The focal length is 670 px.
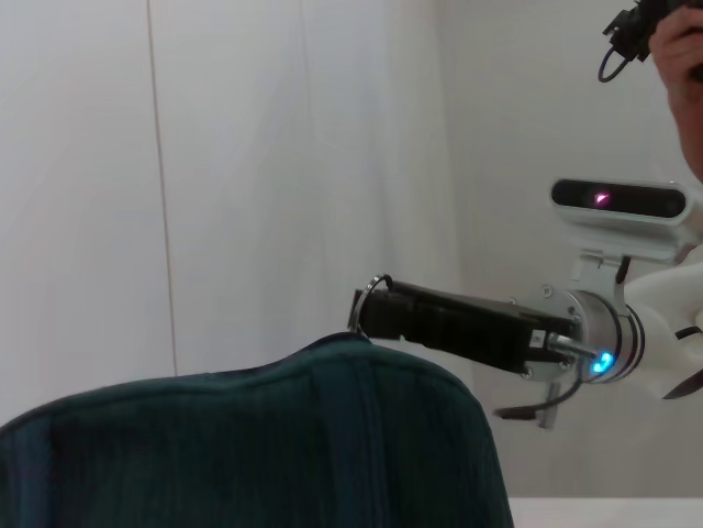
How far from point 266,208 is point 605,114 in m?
1.015

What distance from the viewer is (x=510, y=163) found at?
5.288ft

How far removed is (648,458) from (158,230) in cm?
124.7

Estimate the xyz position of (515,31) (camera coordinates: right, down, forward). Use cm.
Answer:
(41.2, -56.6, 162.1)

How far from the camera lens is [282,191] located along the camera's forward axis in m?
0.891

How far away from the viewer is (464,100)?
166.2 centimetres

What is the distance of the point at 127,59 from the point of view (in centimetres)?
65.2

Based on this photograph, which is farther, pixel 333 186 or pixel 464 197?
pixel 464 197

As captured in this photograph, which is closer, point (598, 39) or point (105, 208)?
point (105, 208)

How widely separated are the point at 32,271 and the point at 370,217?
2.287ft

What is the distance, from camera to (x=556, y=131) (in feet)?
5.169

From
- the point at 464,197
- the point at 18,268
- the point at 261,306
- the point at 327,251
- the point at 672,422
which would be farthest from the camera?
the point at 464,197

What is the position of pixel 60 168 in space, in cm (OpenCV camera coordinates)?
(-23.7, -8.2, 56.4)

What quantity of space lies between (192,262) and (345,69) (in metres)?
0.559

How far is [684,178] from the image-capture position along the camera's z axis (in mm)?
1471

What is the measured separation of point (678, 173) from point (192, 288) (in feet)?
3.941

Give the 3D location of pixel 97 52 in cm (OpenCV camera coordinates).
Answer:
(-22.5, -19.6, 61.7)

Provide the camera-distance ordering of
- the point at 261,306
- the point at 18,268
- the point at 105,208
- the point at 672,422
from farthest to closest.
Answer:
the point at 672,422 → the point at 261,306 → the point at 105,208 → the point at 18,268

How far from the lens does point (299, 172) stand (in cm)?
93.8

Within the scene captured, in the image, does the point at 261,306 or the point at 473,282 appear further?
the point at 473,282

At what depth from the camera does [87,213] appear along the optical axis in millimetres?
584

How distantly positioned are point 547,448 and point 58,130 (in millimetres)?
1318

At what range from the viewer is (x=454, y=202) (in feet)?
5.423
